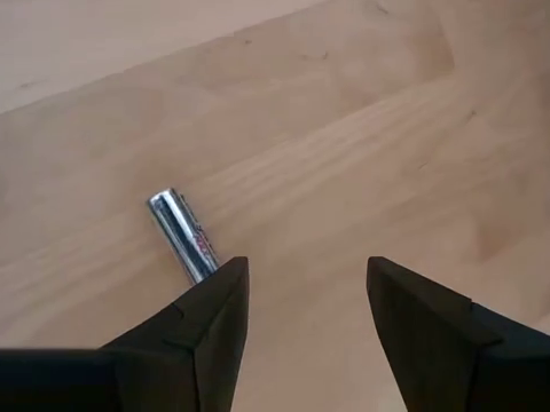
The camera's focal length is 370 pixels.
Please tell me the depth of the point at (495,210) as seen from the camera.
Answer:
18.4 centimetres
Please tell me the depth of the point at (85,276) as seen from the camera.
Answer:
13.4 centimetres
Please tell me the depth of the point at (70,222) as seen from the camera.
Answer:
13.2 centimetres
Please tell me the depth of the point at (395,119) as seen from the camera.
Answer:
16.7 centimetres
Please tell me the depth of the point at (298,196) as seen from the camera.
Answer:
15.5 centimetres
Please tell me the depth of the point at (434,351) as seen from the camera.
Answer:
6.9 centimetres
